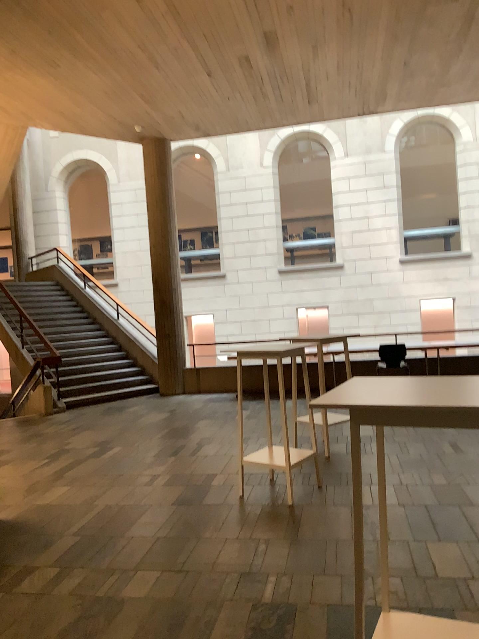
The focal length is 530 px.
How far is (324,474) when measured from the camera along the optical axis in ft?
15.1

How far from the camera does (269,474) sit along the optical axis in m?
4.61

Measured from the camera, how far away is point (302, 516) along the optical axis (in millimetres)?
3674

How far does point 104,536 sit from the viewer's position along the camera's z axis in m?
3.59

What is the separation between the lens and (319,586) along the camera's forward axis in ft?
9.12

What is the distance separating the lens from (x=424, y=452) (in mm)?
4961

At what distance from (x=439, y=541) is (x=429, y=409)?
83.0 inches

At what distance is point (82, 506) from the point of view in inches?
165

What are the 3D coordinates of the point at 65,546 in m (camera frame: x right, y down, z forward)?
(-1.14, 1.49, 3.46)

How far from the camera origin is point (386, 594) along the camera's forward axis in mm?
2605

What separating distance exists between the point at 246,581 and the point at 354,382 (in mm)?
1568

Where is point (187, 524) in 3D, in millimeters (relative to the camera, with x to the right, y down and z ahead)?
(-371, 1437, 3705)

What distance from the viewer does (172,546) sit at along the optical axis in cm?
336

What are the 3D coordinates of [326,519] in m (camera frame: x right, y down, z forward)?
(0.59, 1.37, 3.62)

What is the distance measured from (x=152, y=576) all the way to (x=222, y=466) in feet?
6.58
